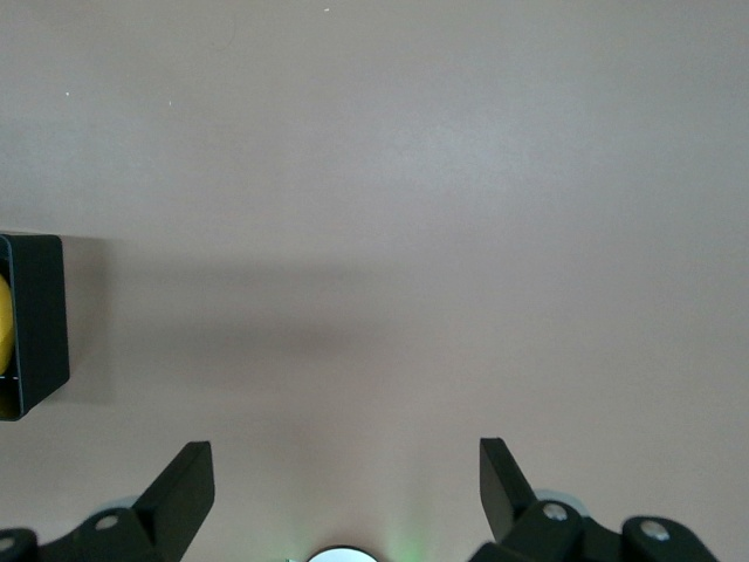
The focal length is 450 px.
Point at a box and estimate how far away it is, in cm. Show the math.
Location: (42, 315)
Opposite edges: (35, 234), (35, 406)
Apparent span = 406 − 234 = 172 px
Real span ≈ 22.8 cm
Depth = focal length × real span ÷ apparent span = 450 × 22.8 ÷ 172 = 59.7 cm
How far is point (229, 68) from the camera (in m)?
0.60
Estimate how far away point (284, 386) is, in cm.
67.7
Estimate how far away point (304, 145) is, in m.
0.61
